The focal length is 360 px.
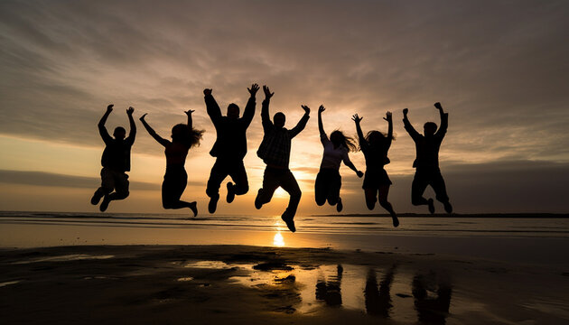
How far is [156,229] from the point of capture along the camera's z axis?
24.5m

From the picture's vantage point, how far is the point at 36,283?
633 cm

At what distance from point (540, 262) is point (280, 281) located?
8.33m

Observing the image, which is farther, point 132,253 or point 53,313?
point 132,253

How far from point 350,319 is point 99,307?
11.2ft

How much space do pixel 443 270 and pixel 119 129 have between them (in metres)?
9.23

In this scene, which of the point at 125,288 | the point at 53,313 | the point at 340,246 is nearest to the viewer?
the point at 53,313

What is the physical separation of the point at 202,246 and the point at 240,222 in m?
31.6

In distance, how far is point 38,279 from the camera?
22.0 feet

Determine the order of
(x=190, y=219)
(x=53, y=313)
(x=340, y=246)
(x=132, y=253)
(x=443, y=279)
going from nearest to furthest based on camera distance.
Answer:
1. (x=53, y=313)
2. (x=443, y=279)
3. (x=132, y=253)
4. (x=340, y=246)
5. (x=190, y=219)

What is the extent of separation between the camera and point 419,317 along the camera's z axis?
470 cm

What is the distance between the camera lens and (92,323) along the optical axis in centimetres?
427

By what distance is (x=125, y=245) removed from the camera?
42.8 feet

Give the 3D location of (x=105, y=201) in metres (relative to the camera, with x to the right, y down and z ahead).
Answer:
(-5.14, 1.13, 10.24)

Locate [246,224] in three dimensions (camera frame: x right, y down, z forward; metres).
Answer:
(-4.13, 6.65, 38.38)

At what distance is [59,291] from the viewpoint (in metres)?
5.80

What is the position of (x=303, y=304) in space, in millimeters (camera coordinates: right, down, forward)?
(264, 2028, 5090)

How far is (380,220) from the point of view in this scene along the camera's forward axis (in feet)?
173

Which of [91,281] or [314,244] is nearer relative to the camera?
[91,281]

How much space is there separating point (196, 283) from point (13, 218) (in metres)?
45.5

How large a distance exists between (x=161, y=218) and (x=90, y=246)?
4470cm

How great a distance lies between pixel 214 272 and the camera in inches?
298

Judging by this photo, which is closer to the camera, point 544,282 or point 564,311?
point 564,311
